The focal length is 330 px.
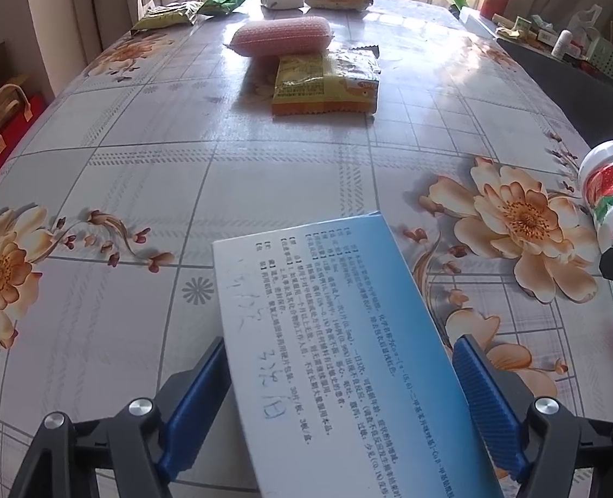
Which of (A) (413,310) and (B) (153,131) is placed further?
(B) (153,131)

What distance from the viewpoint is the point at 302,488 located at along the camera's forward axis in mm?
75

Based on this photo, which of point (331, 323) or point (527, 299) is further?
point (527, 299)

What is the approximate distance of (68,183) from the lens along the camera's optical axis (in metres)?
0.19

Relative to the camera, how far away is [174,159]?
0.20m

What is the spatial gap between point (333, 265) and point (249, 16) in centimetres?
43.9

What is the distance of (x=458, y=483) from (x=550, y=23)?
140.4 cm

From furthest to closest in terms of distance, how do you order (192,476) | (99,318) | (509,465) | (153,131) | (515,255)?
(153,131) > (515,255) > (99,318) > (192,476) > (509,465)

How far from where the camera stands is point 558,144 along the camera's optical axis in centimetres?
23.6

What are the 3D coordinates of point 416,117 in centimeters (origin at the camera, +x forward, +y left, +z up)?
(23.5, -8.3, 10.4)

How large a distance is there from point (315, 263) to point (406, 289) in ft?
0.11

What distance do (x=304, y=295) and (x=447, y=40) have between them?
449 millimetres

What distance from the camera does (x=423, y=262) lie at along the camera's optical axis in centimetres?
15.9

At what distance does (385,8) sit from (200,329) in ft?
2.46

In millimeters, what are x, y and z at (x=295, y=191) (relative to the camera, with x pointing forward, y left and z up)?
(184, 7, 32)

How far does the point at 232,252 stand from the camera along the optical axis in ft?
0.40

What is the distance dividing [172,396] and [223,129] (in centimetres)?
18.5

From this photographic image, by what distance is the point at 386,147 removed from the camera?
210 mm

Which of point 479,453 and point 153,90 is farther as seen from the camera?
point 153,90

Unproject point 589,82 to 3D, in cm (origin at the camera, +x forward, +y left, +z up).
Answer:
(65.6, -86.0, 53.8)

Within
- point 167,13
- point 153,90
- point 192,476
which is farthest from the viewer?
point 167,13

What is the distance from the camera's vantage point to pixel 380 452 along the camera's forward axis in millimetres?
81

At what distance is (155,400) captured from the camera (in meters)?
0.08
